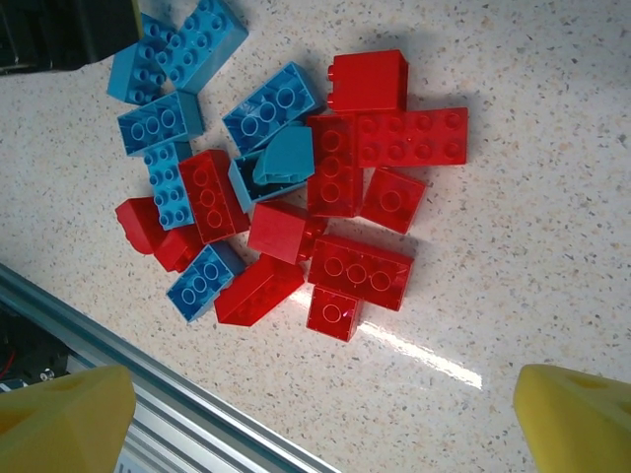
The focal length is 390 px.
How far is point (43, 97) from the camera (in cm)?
36.1
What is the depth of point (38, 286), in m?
0.410
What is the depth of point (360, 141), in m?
0.237
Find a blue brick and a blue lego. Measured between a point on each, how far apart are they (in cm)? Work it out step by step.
Blue brick: at (215, 266), depth ≈ 29.0 cm
Blue lego: at (211, 34), depth ≈ 26.5 cm
Difference in the image plane ≈ 16.2 cm
Depth difference = 29.0 − 26.5 = 2.5 cm
Straight-line distance = √(difference in the image plane² + depth difference²) = √(16.2² + 2.5²) = 16.4 cm
